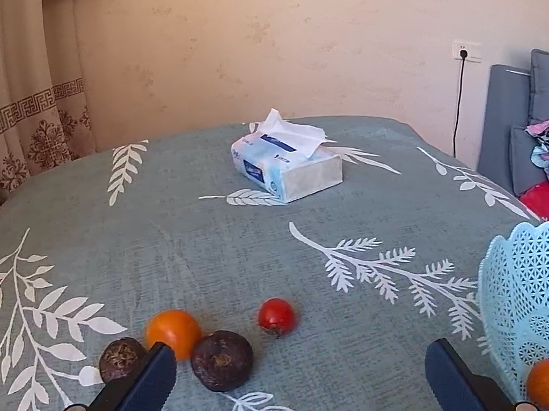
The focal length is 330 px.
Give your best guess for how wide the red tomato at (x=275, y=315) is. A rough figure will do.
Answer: 3 cm
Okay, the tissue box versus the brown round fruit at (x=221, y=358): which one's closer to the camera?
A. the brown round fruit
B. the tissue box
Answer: A
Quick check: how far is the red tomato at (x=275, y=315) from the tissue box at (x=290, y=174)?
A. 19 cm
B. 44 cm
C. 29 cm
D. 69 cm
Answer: A
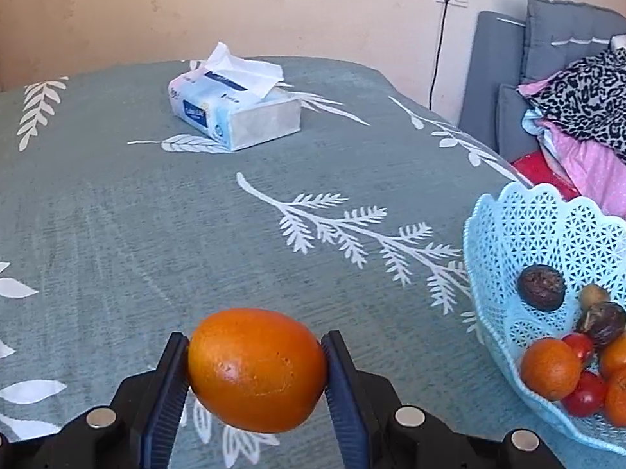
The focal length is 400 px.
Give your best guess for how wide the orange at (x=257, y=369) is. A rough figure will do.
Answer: 4 cm
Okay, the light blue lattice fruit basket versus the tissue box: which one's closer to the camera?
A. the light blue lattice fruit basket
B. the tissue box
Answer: A
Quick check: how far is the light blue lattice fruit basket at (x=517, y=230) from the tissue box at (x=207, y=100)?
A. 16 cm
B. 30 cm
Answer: B
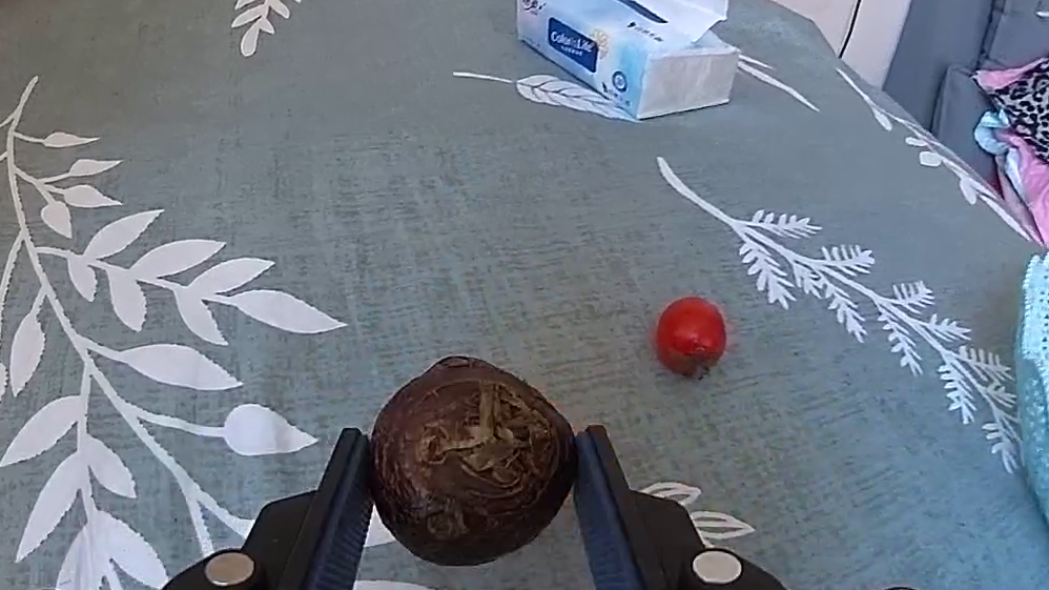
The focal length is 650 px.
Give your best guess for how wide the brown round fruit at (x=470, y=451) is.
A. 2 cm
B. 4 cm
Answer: B
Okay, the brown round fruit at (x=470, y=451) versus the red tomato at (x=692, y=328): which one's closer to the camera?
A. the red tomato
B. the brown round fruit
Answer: B
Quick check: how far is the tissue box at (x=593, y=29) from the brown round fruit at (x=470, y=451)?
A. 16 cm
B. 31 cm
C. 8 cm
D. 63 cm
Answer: B
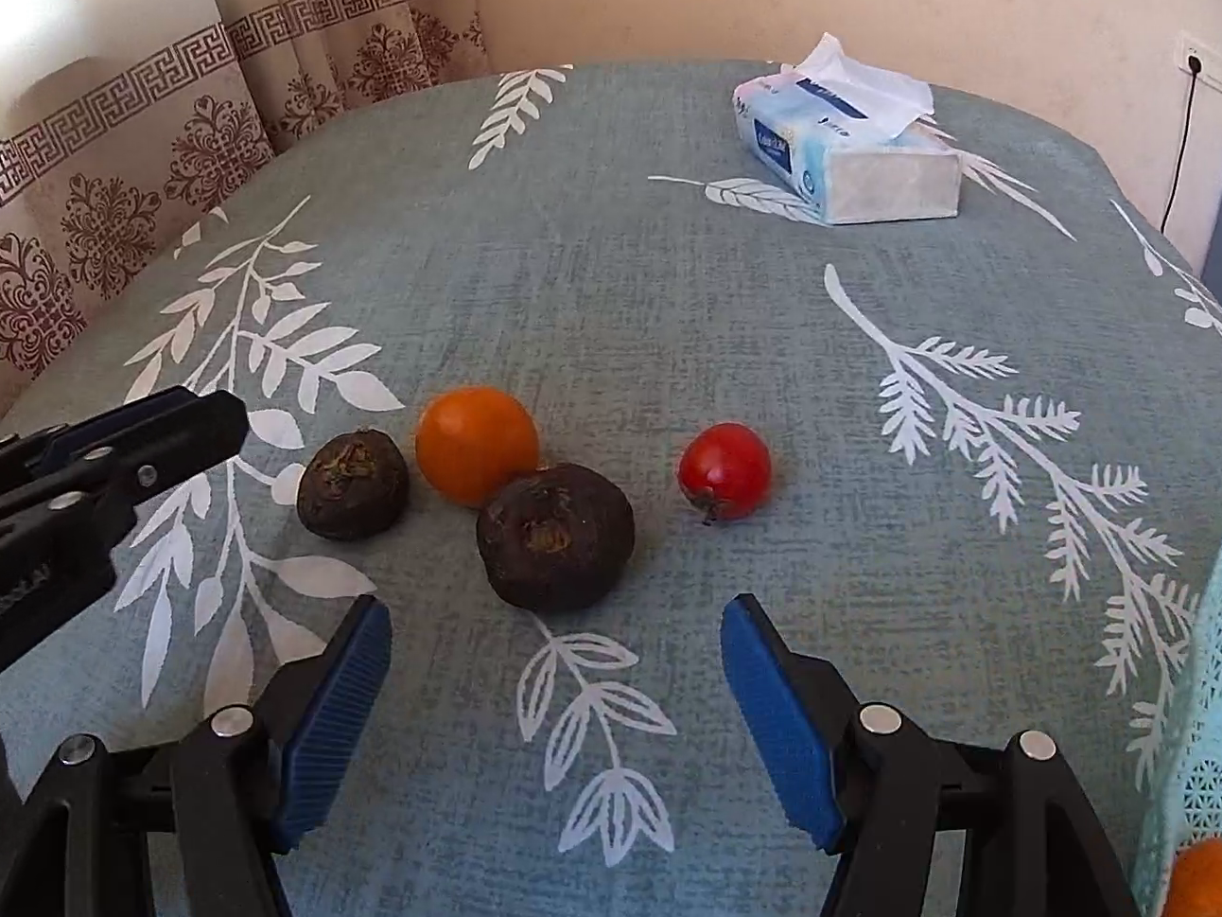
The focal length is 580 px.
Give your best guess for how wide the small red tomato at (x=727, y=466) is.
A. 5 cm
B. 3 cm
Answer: B
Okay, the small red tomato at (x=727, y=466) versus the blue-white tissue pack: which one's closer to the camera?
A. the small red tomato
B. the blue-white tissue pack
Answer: A
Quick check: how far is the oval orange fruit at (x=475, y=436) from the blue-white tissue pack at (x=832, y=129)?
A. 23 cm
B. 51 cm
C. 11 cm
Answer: A
